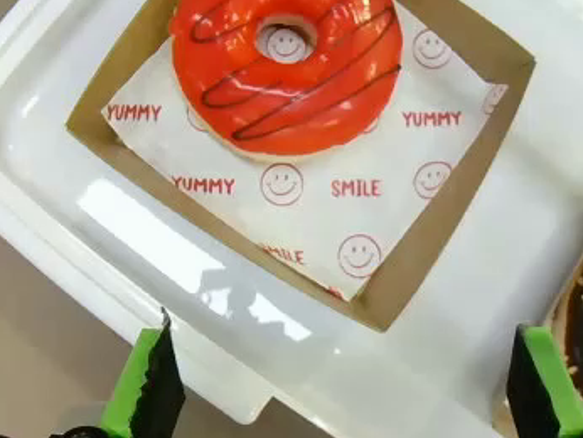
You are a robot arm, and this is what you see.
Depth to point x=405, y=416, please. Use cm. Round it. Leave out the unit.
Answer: 24
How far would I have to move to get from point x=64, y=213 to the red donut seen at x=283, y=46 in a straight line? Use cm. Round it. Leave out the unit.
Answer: 11
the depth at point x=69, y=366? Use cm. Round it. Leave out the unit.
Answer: 24
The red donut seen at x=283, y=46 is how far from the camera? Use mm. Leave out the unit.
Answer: 231
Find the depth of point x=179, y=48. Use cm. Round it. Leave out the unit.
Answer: 22
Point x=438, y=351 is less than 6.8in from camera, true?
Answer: No
